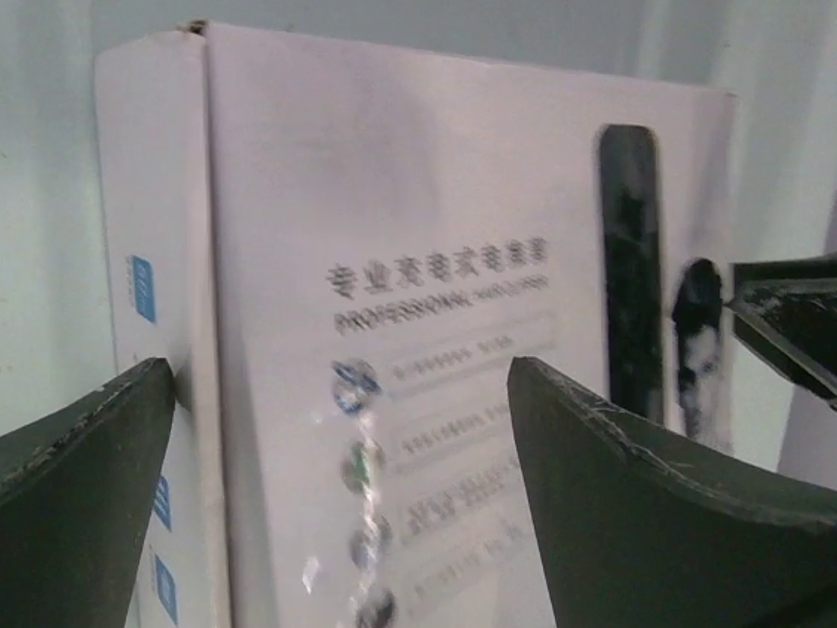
| distance, fingertips to the box at pixel x=399, y=217 | 0.042 m. |
